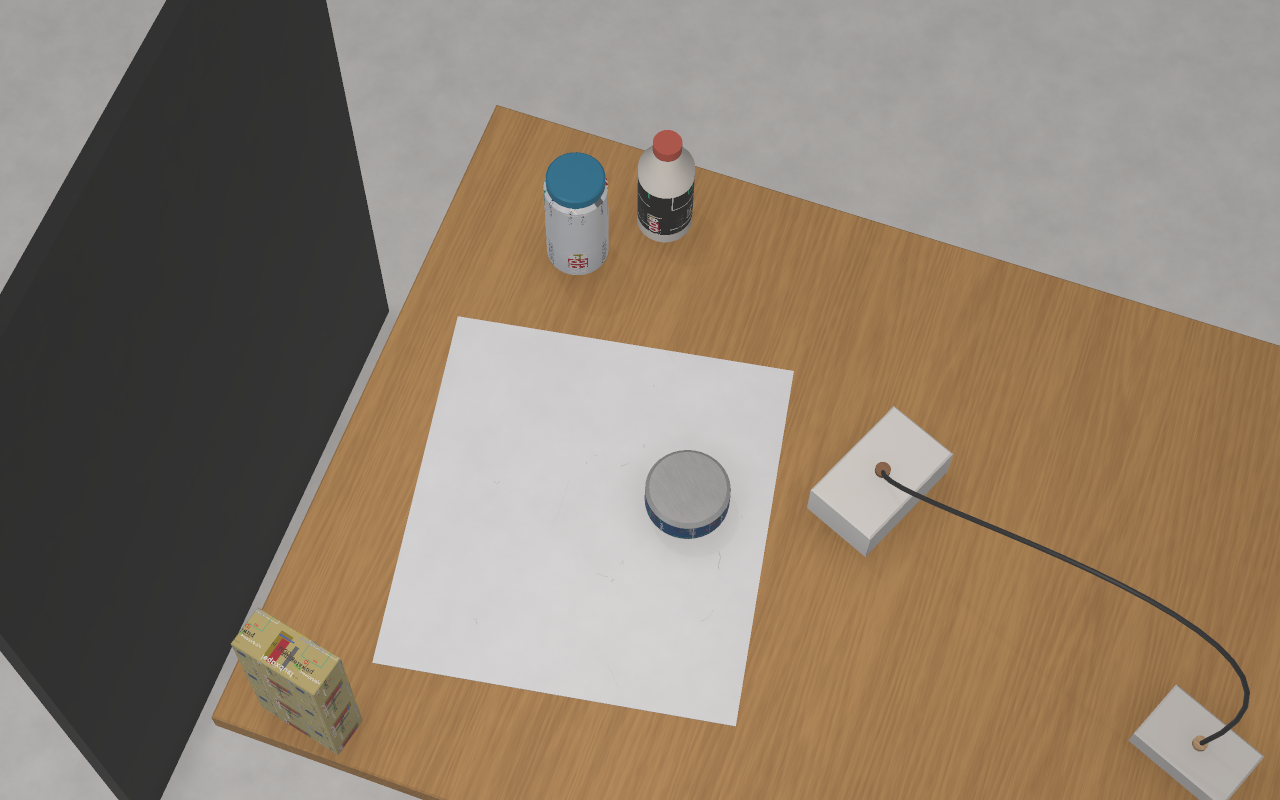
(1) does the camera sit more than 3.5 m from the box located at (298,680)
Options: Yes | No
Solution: No
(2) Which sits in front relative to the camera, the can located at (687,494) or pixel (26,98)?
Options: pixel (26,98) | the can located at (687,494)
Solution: the can located at (687,494)
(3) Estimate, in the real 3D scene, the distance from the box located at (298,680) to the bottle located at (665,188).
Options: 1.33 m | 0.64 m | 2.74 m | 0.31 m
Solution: 0.64 m
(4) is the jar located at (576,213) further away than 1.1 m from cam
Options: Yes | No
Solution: Yes
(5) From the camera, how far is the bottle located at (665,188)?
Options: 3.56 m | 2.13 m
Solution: 2.13 m
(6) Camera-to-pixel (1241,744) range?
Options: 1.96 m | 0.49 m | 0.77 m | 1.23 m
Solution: 1.96 m
